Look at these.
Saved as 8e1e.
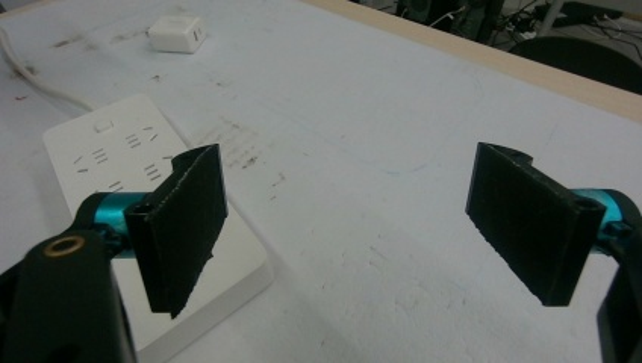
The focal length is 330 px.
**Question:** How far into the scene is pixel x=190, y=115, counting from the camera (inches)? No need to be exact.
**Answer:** 13 in from the camera.

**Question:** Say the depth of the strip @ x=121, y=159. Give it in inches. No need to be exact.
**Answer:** Roughly 10 in from the viewpoint.

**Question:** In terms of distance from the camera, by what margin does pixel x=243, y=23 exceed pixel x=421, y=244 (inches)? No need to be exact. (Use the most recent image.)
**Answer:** Depth difference is 9 in.

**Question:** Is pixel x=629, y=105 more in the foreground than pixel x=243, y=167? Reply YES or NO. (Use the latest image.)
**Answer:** NO

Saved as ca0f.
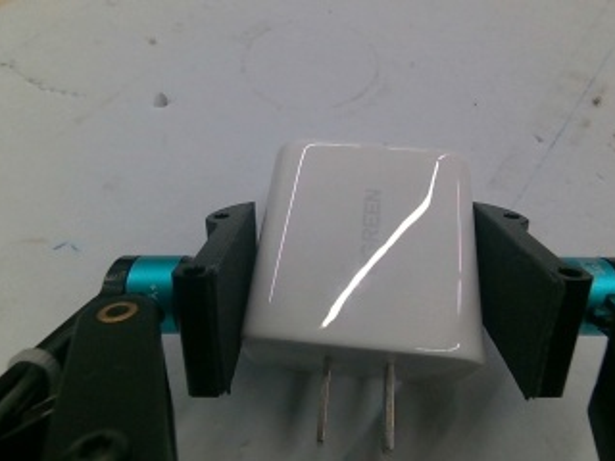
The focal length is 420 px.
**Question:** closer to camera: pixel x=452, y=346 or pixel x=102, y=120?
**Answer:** Pixel x=452, y=346 is the nearer one.

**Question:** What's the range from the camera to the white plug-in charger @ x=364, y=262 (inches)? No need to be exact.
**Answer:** 3 in.

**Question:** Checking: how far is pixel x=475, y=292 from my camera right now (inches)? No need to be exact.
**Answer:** Around 3 in.

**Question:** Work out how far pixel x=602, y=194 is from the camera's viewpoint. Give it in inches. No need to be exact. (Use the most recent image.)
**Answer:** Roughly 5 in from the viewpoint.

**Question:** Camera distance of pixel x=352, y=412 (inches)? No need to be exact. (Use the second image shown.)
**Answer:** About 4 in from the camera.

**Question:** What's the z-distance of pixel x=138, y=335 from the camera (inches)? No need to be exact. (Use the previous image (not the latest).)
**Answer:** 7 in.

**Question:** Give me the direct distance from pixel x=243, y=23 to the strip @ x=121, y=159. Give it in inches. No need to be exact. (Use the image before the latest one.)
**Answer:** It's about 11 in.

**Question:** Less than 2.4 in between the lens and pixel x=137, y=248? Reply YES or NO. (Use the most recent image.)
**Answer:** NO

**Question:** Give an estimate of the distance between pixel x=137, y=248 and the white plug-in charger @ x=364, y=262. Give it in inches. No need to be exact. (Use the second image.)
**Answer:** ~3 in

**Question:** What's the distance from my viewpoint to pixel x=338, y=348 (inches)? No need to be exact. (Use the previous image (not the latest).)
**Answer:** Somewhere near 7 in.

